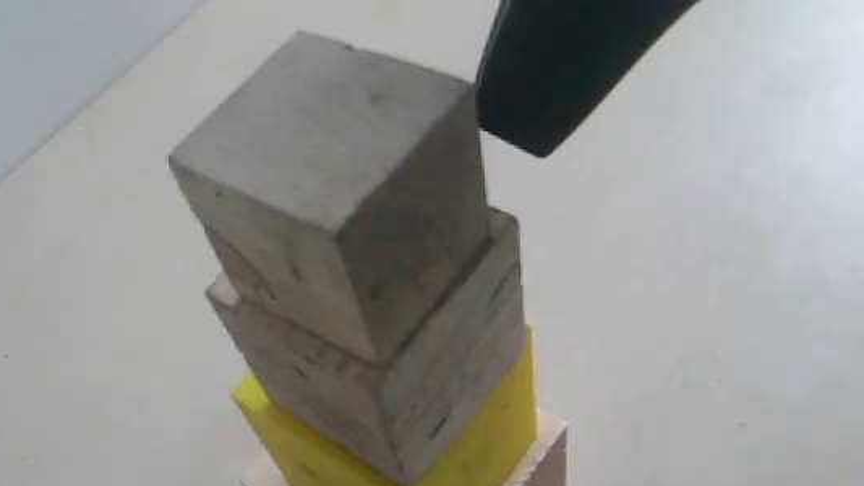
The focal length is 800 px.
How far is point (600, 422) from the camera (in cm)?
34.5
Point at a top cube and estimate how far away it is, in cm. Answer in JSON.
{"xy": [333, 182], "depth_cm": 12.9}
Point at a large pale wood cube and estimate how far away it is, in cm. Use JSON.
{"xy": [397, 413], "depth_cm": 16.8}
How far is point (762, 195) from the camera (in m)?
0.395
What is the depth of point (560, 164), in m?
0.435
